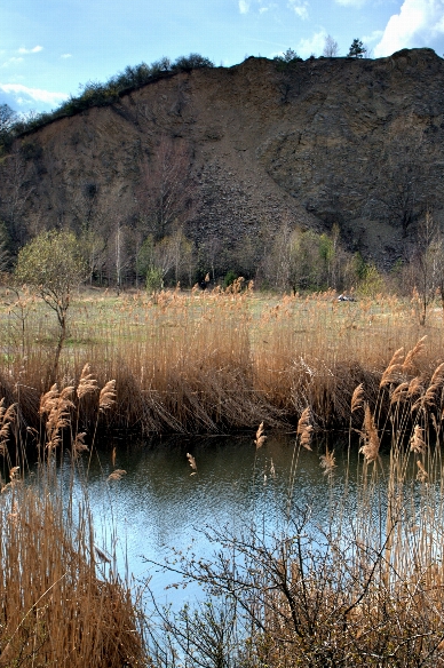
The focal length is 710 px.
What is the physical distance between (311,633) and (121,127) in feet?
118

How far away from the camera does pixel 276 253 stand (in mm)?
26445

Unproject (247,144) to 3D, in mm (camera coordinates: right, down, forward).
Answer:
(1340, -9878, 37217)

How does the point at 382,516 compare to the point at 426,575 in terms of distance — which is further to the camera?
the point at 382,516

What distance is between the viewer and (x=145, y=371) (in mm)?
8519

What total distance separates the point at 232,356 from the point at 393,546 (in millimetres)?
5218

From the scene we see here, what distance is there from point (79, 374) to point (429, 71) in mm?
35839

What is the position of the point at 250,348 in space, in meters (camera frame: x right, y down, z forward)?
(0.36, 0.18, 9.06)

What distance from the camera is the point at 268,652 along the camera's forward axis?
230 cm

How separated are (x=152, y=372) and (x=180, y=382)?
36 cm

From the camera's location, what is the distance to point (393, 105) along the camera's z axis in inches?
1476

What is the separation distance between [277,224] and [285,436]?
26.4 metres

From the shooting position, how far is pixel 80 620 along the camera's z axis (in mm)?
3111

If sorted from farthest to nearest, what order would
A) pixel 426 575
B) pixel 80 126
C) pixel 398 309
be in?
pixel 80 126, pixel 398 309, pixel 426 575

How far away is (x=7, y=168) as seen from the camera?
33.6 meters

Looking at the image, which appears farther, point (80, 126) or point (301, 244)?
point (80, 126)

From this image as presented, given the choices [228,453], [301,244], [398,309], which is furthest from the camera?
[301,244]

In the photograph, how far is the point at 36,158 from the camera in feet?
114

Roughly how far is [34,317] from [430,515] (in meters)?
6.68

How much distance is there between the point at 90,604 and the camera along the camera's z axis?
3162mm

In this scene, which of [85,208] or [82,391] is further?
[85,208]

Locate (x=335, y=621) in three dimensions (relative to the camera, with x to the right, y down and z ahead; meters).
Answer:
(0.38, 0.95, 2.30)

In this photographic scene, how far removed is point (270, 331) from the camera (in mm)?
9233
